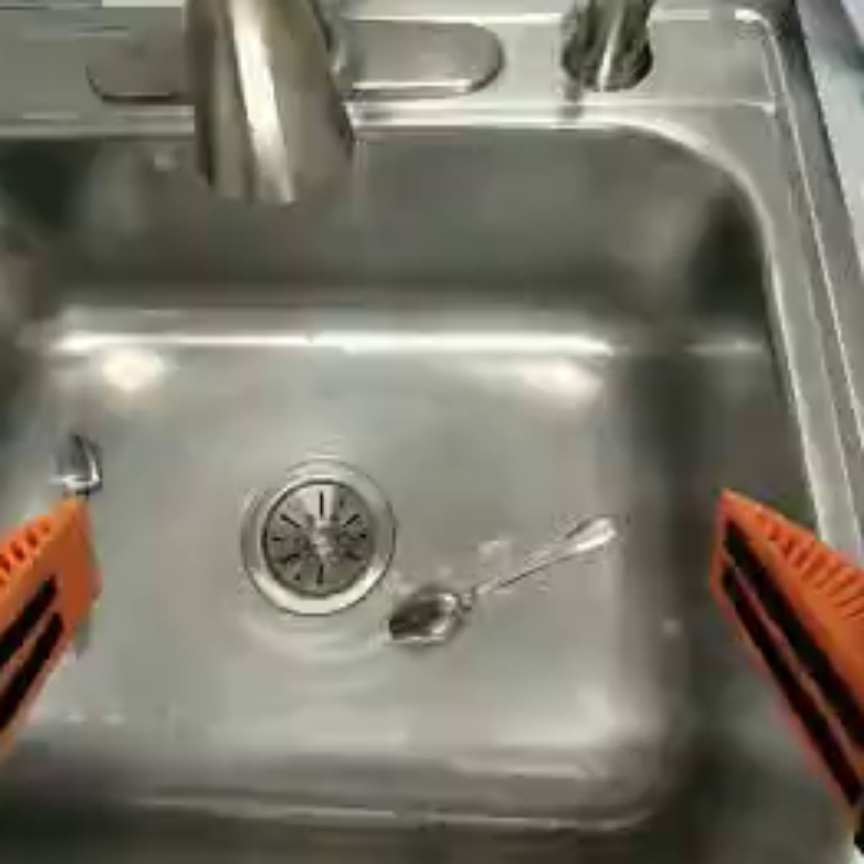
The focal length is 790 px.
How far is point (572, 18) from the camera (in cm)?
50.3
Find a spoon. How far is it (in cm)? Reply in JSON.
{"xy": [427, 615], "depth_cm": 55.8}
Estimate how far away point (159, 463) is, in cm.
62.1
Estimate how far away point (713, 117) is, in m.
0.463
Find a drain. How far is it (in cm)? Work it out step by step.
Location: (318, 532)
Endpoints: (263, 593), (371, 486)
Span in pixels = √((371 - 263)² + (593 - 486)²) = 152 px
Actual span ≈ 11.0 cm
Distance from the camera = focal length × actual span / span in pixels = 790 × 11.0 / 152 = 57.2 cm
